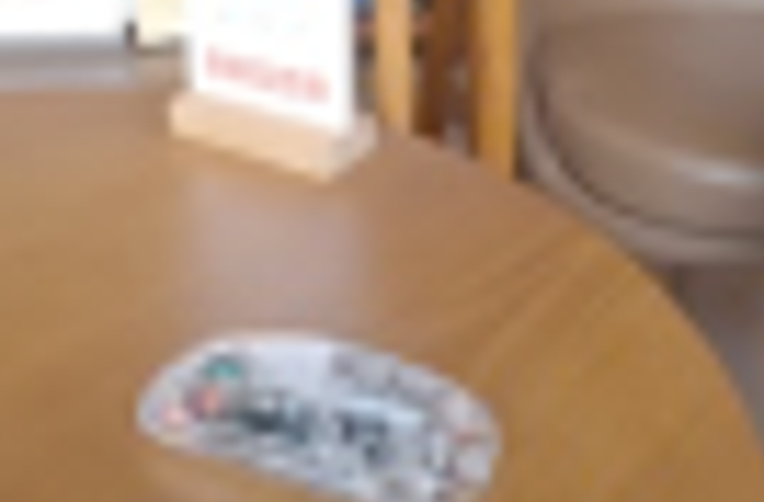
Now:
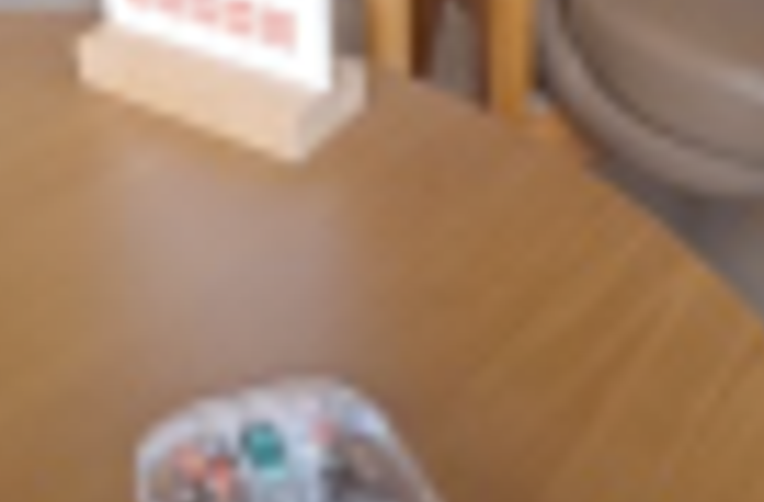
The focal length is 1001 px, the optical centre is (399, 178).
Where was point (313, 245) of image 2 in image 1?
[337, 225]
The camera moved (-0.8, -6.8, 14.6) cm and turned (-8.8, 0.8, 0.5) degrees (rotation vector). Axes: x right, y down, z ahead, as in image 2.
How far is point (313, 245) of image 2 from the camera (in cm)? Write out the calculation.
In image 1: (337, 225)
Lens distortion: small
Without the rotation = (337, 225) rotated by (8.8, -0.8, -0.5) degrees = (322, 71)
Shift in y = 71 - 245 = -174 px
Pixels from centre = 71 - 178 = -107 px
Depth = (focal length * move down - pixels from centre * move ahead) / shift = (1001 * (-6.8) - (-107) * 14.6) / (-174) = (-6806.8 - (-1562.2)) / (-174) = -5244.6 / (-174) = 30.1 cm
